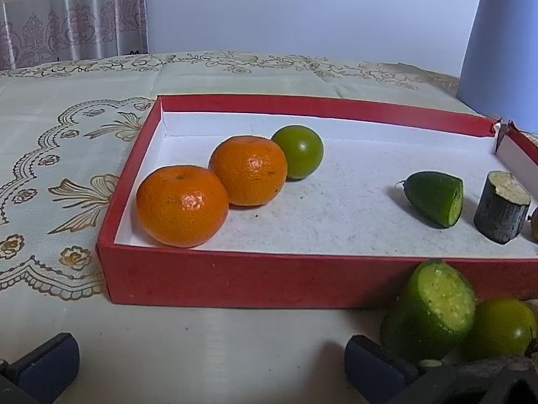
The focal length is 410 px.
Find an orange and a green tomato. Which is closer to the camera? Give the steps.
Orange: pixel (183, 204), depth ≈ 18.6 cm
Green tomato: pixel (300, 143), depth ≈ 23.9 cm
Compare the depths: 18.6 < 23.9
Answer: orange
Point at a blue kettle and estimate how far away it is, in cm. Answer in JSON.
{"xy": [513, 70], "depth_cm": 37.2}
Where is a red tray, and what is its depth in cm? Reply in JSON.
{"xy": [339, 239], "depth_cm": 21.0}
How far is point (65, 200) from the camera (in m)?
0.242
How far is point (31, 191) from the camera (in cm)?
25.2
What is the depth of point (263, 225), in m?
0.218
